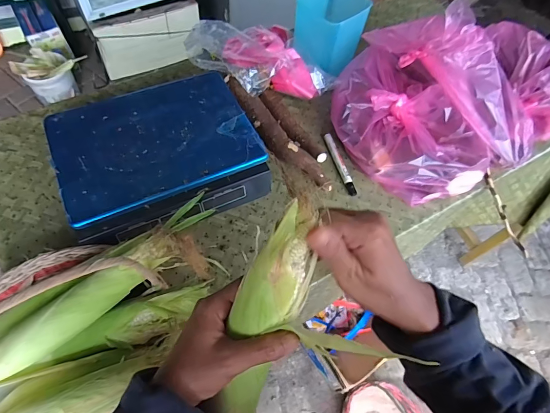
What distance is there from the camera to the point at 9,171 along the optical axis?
2.104 feet

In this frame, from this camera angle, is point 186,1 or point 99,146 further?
point 186,1

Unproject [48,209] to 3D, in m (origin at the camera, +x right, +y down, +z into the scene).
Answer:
(-0.407, 0.006, 0.607)

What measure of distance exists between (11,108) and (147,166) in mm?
1689

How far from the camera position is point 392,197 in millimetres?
686

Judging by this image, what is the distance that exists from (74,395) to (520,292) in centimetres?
163.3

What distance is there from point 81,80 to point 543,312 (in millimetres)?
2402

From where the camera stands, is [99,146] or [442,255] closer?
[99,146]

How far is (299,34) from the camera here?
29.25 inches

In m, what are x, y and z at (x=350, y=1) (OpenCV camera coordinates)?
(0.153, -0.418, 0.721)

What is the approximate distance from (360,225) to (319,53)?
0.592 meters

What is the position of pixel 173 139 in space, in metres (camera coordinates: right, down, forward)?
(-0.169, -0.112, 0.576)

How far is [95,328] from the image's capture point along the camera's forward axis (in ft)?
1.463

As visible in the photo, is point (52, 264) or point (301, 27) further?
point (301, 27)

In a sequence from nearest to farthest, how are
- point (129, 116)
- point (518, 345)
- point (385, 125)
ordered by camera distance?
point (129, 116) → point (385, 125) → point (518, 345)

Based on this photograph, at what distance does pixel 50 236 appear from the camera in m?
0.583

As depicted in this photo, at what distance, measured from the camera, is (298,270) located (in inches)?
10.33

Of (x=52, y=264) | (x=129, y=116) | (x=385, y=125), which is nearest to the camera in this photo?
(x=52, y=264)

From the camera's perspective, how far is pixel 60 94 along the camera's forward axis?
158.7 centimetres

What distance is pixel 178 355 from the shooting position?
0.269m

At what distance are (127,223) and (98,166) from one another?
0.102 metres

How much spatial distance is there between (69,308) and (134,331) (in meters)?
0.085

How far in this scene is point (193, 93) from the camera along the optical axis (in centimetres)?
62.9
